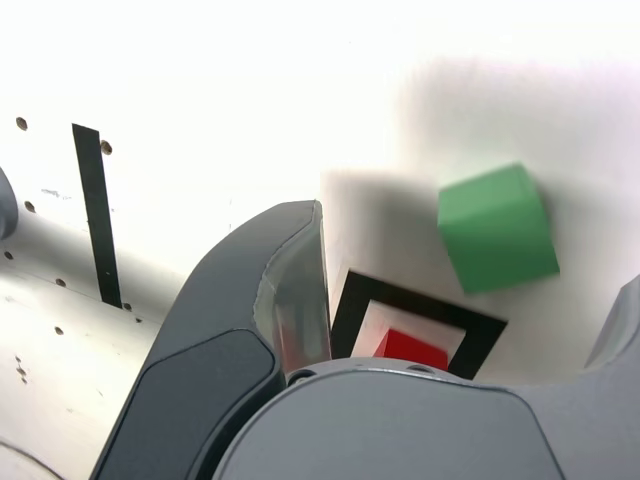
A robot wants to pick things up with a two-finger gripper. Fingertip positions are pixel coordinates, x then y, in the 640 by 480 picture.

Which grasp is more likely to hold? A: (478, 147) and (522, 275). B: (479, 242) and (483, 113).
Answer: A

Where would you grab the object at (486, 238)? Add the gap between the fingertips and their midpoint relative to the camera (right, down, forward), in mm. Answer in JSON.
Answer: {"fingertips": [[428, 236], [564, 198]], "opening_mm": 63, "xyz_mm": [84, -11, 188]}

